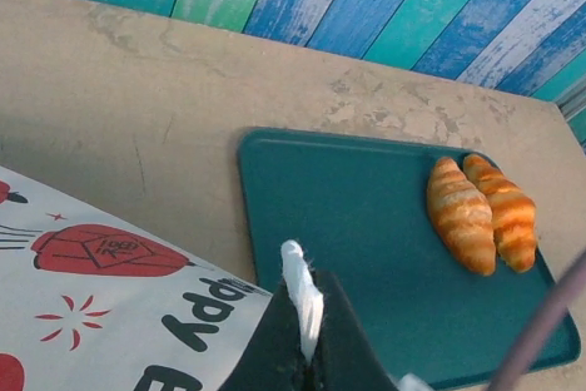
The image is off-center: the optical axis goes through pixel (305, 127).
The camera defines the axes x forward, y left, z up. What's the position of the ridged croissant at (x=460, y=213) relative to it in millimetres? (532, -169, -94)
